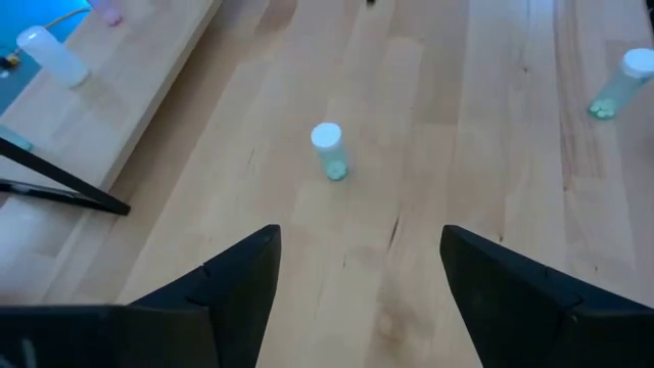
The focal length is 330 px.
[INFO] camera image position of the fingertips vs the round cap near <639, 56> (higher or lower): lower
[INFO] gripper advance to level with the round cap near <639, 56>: 19.3 cm
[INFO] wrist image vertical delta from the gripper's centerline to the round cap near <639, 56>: up: 6.4 cm
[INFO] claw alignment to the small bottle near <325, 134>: left: 1.5 cm, up: 0.1 cm
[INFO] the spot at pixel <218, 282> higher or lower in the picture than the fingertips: lower
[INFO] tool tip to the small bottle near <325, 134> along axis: 18.6 cm
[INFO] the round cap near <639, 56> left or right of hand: right
